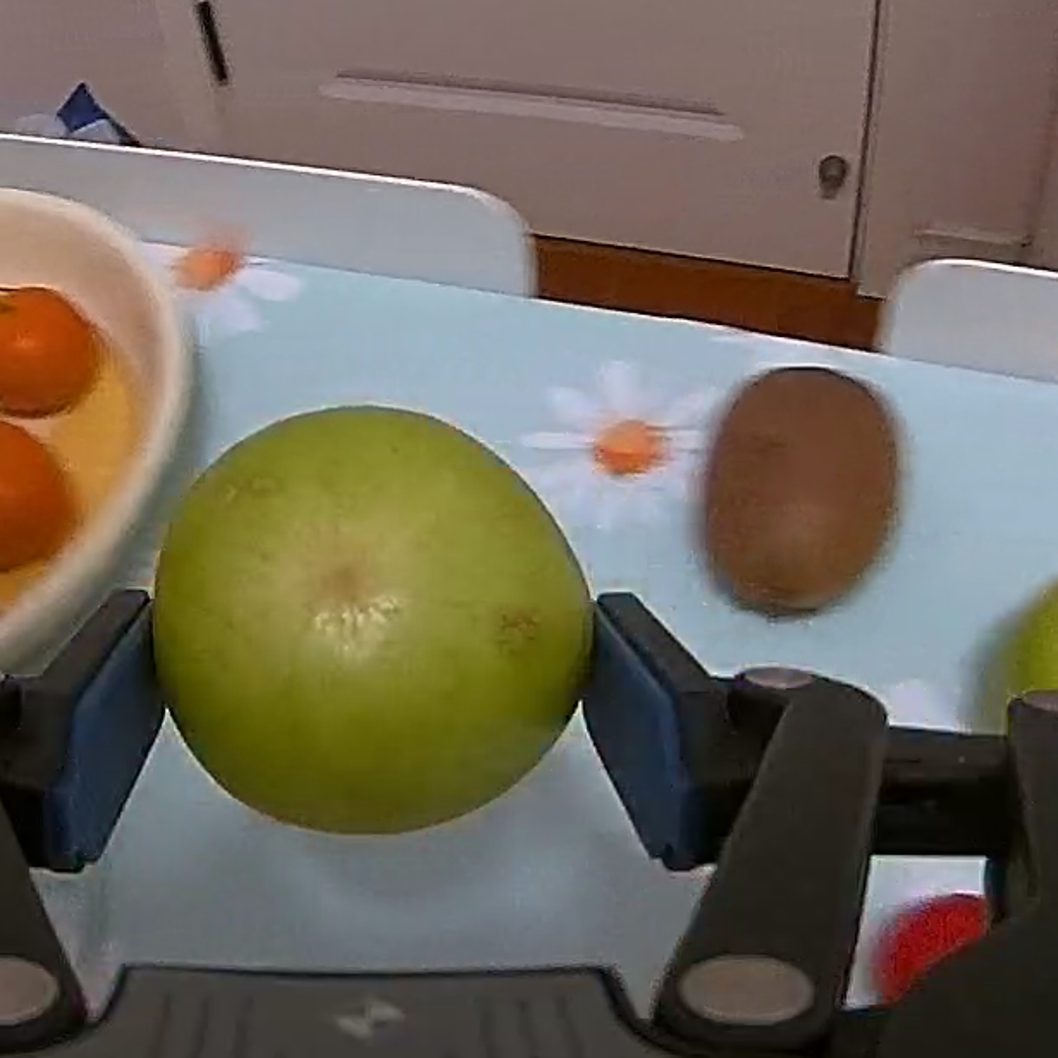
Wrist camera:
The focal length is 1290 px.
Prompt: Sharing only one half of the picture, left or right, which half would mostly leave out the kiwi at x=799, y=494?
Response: left

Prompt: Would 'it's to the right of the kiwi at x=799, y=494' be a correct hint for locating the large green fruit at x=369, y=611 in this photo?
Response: no

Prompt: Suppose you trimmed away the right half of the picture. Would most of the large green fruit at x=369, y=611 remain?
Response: yes

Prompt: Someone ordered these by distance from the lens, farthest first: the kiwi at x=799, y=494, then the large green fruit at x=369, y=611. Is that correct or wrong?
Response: correct

